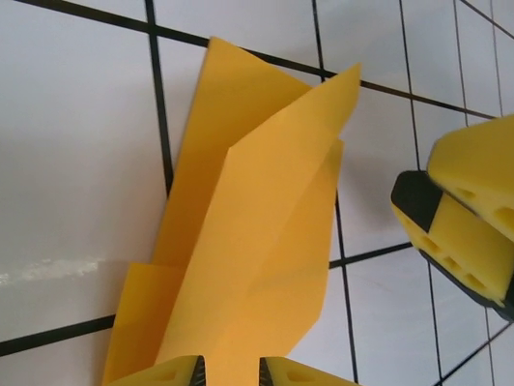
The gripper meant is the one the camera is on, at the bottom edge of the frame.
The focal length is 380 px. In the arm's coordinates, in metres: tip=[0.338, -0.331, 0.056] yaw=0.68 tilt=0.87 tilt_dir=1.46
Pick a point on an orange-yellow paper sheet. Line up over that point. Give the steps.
Orange-yellow paper sheet: pixel (230, 292)
Where the gripper would land: (144, 347)
Error right in the image ≈ 0.027 m
Error up in the image ≈ 0.018 m
Image right, in the arm's axes = (cos(yaw), sin(yaw)) = (cos(0.68), sin(0.68)) = (0.778, 0.629)
Image up, in the arm's axes = (-sin(yaw), cos(yaw)) = (-0.629, 0.778)
Move = error right × image right + error up × image up = 0.027 × (0.778, 0.629) + 0.018 × (-0.629, 0.778) = (0.010, 0.031) m
New position = tip + move = (0.338, -0.331) + (0.010, 0.031) = (0.348, -0.300) m
Distance to move = √(0.010² + 0.031²) = 0.033 m
Lined up before moving (within 0.02 m)? 0.033 ≥ 0.02, so no
